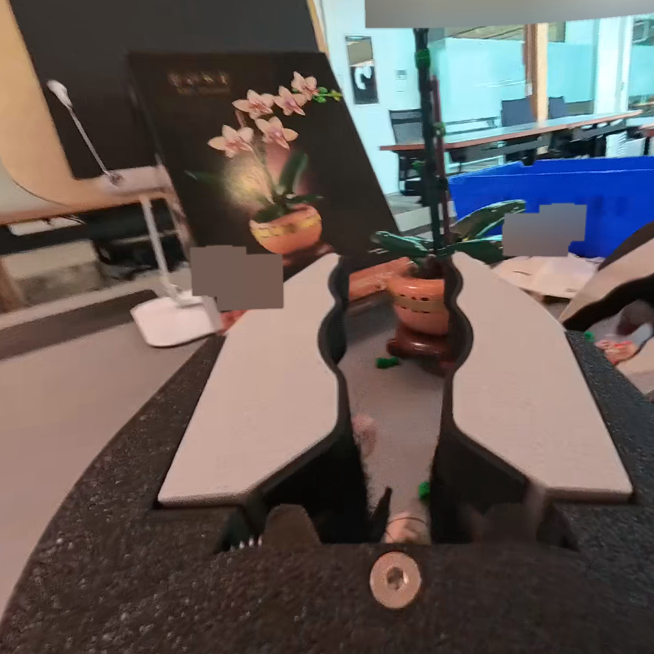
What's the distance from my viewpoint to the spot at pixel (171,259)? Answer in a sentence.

That's 228.6 cm.

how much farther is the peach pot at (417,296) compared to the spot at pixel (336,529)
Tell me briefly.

by 8.0 cm

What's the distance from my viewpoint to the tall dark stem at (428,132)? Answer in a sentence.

I'd estimate 25.3 cm.

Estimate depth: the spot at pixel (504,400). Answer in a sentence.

The depth is 7.4 cm.

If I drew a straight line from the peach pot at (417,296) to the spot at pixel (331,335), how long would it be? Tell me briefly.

Looks like 20.2 cm.

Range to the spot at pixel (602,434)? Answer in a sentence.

Its depth is about 6.6 cm.

